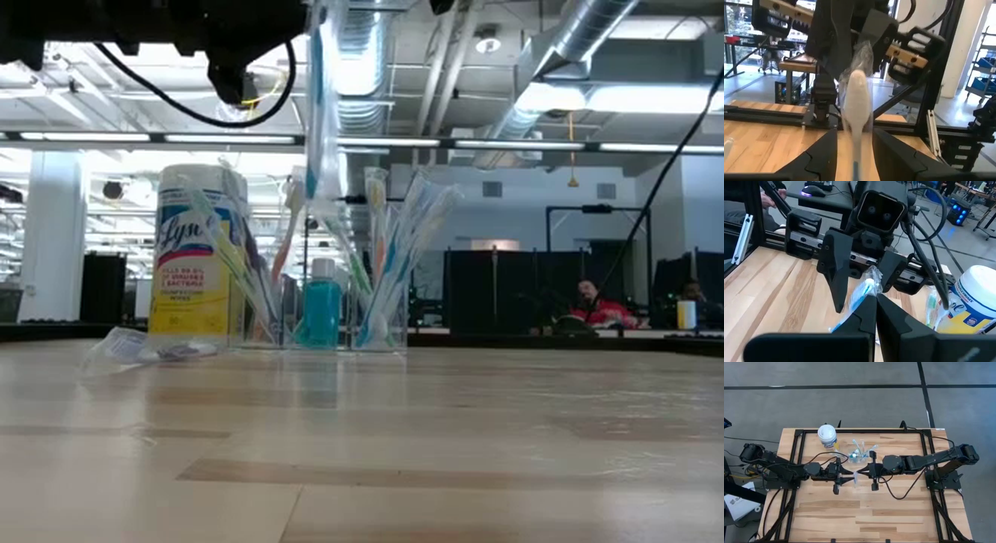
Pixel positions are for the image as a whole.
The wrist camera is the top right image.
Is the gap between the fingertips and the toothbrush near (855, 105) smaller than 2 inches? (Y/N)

Y

